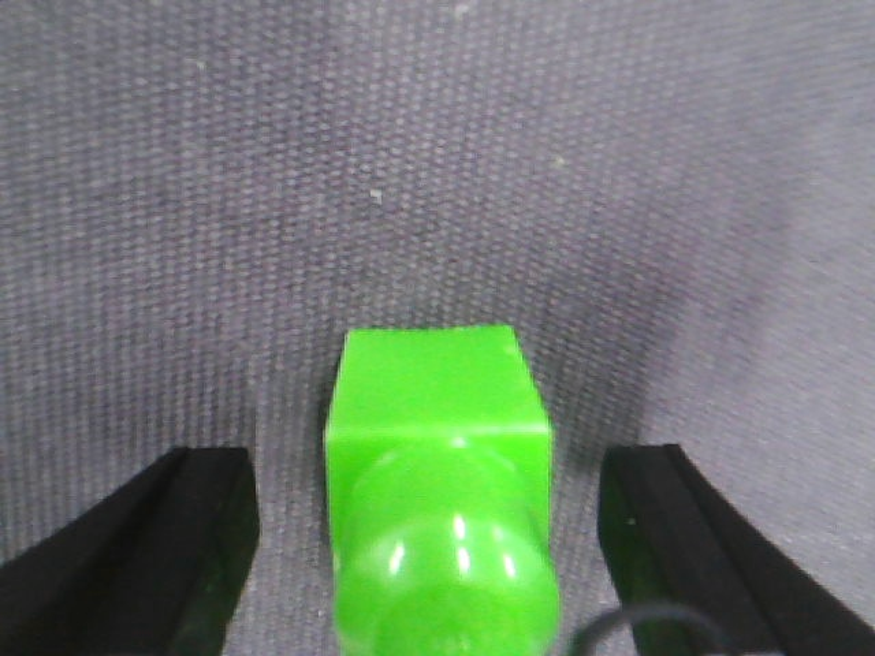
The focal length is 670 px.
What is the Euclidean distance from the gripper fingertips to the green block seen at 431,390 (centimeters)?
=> about 2.7 centimeters
